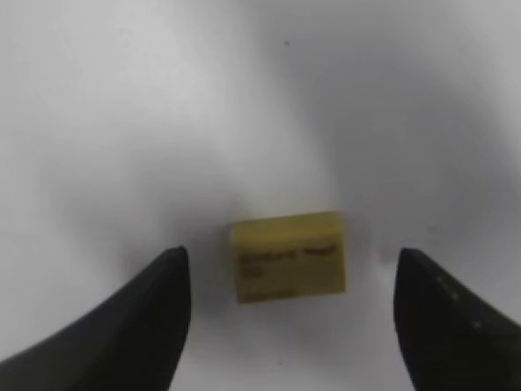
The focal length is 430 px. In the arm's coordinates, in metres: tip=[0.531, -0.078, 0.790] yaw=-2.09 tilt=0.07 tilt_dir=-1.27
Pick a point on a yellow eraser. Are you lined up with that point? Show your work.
Yellow eraser: pixel (290, 256)
Spot straight below the gripper: (290, 283)
Offset right in the picture ≈ 0.000 m
Offset up in the picture ≈ 0.008 m
Picture right, in the arm's axes = (cos(yaw), sin(yaw)) = (cos(-2.09), sin(-2.09)) = (-0.496, -0.868)
Picture up, in the arm's axes = (-sin(yaw), cos(yaw)) = (0.868, -0.496)
Move = offset right × picture right + offset up × picture up = 0.000 × (-0.496, -0.868) + 0.008 × (0.868, -0.496) = (0.007, -0.004) m
New position = tip + move = (0.531, -0.078) + (0.007, -0.004) = (0.538, -0.082) m
Distance to move = √(0.007² + (-0.004)²) = 0.008 m
Lined up (within 0.02 m)? 0.008 < 0.02, so yes
